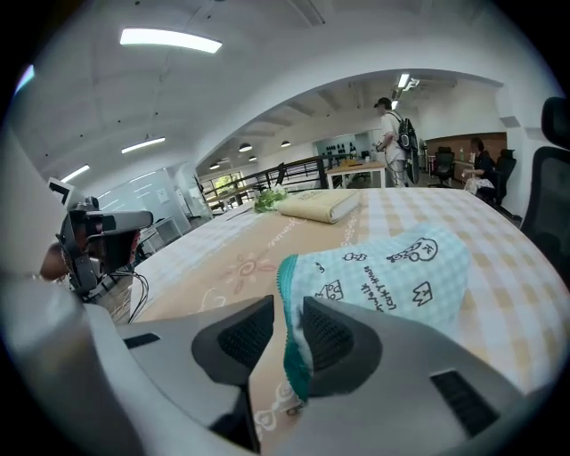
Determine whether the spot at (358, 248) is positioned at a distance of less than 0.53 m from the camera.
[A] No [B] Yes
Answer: B
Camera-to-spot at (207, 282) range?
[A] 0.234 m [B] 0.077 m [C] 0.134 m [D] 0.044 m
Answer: A
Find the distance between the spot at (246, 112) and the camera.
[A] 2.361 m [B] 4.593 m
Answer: A
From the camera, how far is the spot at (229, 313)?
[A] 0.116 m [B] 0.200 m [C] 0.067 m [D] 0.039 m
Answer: C
